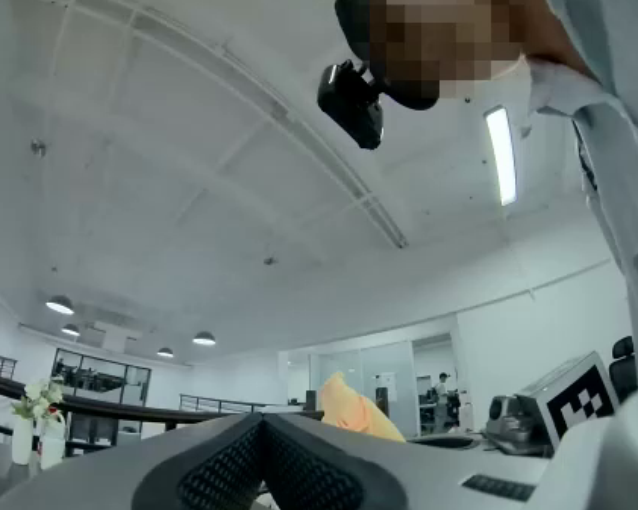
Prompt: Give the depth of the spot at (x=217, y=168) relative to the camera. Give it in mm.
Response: about 2534 millimetres

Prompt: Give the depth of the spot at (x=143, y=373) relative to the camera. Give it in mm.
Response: about 4421 millimetres

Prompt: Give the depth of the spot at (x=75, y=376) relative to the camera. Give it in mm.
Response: about 3139 millimetres

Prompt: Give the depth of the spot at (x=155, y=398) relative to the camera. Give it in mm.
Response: about 4166 millimetres

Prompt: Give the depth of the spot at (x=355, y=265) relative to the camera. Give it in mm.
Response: about 4042 millimetres

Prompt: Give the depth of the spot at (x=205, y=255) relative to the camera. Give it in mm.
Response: about 3676 millimetres

